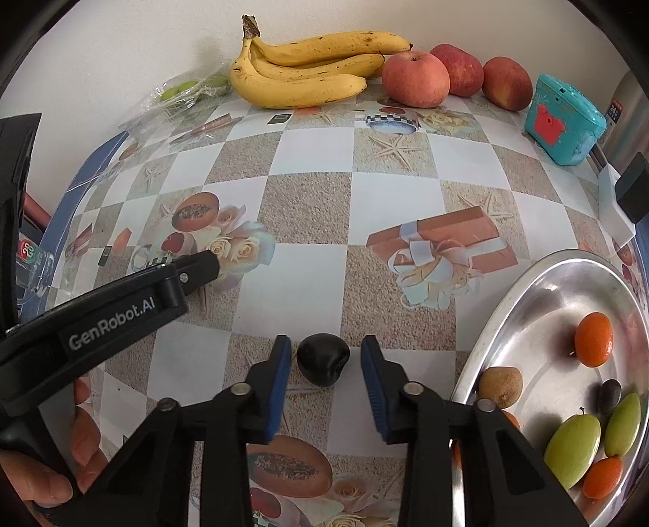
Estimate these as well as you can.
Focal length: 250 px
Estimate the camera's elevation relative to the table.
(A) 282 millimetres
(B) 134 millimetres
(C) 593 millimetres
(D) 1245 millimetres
(B)
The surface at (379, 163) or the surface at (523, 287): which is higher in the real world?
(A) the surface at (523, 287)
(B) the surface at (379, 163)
(A)
